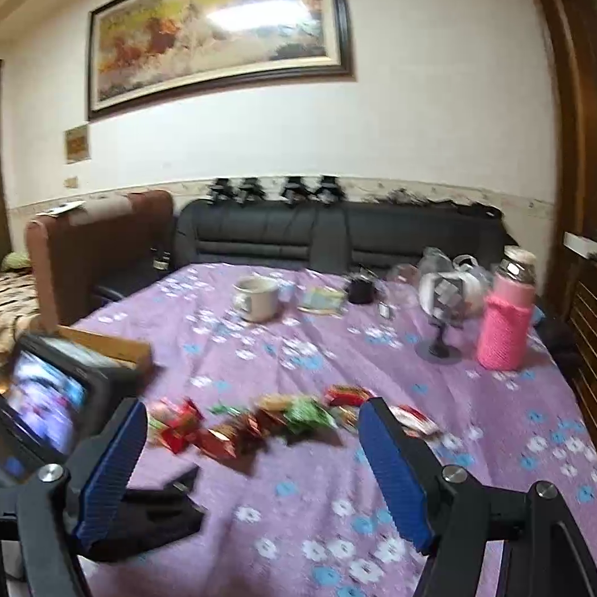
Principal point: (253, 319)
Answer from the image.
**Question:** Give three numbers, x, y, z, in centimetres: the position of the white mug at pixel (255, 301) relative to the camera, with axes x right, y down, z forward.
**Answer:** [0.8, -2.1, 61.5]

